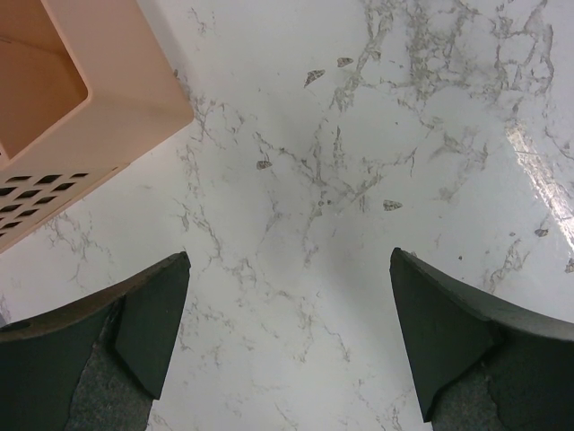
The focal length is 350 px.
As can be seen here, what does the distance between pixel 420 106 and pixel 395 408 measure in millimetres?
195

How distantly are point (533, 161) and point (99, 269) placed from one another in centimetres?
31.0

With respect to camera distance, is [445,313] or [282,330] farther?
[282,330]

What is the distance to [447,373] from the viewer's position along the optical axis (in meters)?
0.095

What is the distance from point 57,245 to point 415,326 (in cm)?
29.1

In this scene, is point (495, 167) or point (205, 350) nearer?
point (495, 167)

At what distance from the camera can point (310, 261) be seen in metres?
0.234

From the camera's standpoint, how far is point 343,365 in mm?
239

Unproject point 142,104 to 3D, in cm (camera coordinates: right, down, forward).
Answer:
(-8.0, -6.0, 18.7)

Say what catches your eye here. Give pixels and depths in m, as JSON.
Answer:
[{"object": "table", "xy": [538, 171], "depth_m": 0.191}]

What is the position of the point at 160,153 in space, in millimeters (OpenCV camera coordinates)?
(-94, -45, 250)

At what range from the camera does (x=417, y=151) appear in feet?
0.675

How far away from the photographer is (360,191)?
218 millimetres

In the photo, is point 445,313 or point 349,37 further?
point 349,37

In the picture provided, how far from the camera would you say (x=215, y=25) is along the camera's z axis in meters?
0.225

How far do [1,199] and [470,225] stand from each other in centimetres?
28.2

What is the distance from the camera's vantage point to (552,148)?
0.616ft

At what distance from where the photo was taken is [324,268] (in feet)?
0.761
